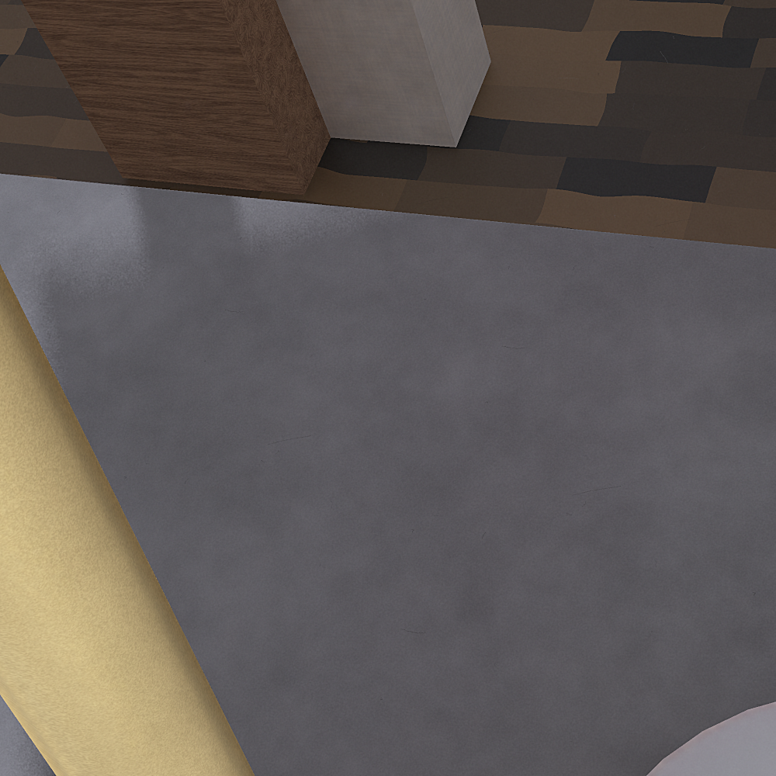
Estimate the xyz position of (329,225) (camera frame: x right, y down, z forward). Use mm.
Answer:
(-31, -86, 802)

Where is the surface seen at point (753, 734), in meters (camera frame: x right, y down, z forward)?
(0.138, 0.130, 0.570)

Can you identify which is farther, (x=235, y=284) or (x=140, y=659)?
(x=235, y=284)

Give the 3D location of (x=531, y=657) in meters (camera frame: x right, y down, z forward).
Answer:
(0.060, 0.112, 0.631)

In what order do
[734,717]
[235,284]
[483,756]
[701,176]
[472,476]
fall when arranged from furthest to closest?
1. [701,176]
2. [235,284]
3. [472,476]
4. [483,756]
5. [734,717]

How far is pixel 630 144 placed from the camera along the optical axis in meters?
1.98

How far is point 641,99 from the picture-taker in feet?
6.64

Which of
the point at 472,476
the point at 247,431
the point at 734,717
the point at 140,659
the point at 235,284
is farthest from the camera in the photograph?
the point at 235,284

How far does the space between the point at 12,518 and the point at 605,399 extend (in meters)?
0.46

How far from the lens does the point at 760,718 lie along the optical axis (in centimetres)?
57.2

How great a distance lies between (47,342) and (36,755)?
0.23 metres

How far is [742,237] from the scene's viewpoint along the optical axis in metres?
1.85

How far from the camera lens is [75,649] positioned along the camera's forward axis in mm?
296

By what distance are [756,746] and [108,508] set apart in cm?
35.5

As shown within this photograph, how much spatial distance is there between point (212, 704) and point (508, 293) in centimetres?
42.6

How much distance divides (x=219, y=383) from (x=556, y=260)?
7.01 inches

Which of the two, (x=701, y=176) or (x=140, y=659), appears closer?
(x=140, y=659)

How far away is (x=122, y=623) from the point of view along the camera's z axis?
30.2 cm

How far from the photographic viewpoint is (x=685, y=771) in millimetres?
569

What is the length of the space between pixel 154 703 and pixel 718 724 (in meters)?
0.31

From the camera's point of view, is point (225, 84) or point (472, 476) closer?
point (472, 476)

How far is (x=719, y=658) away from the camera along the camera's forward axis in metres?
0.61

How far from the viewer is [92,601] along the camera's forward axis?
0.29 m
